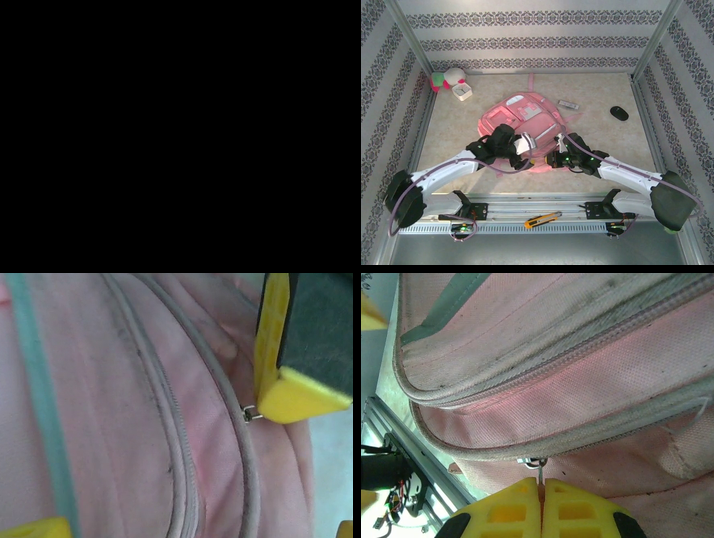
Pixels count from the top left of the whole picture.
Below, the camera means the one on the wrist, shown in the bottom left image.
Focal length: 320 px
Operator: I'm trying to figure out if the pink fabric @ (x=125, y=433) or the spot at (x=147, y=285) is closer to the camera. Which?
Robot: the pink fabric @ (x=125, y=433)
Operator: distance camera the spot at (x=202, y=430)
Robot: ~14.7 centimetres
Operator: Tell which is farther away: the spot at (x=148, y=423) or the spot at (x=41, y=340).
Robot: the spot at (x=41, y=340)
Operator: Does the gap between the lens and the spot at (x=47, y=387) exceed 8 centimetres? Answer yes or no.
Robot: yes
Operator: The spot at (x=352, y=495) is how far from the camera?
Robot: ~20.7 centimetres
Operator: What distance separates the spot at (x=143, y=378) from the camera?
Robot: ~15.7 centimetres
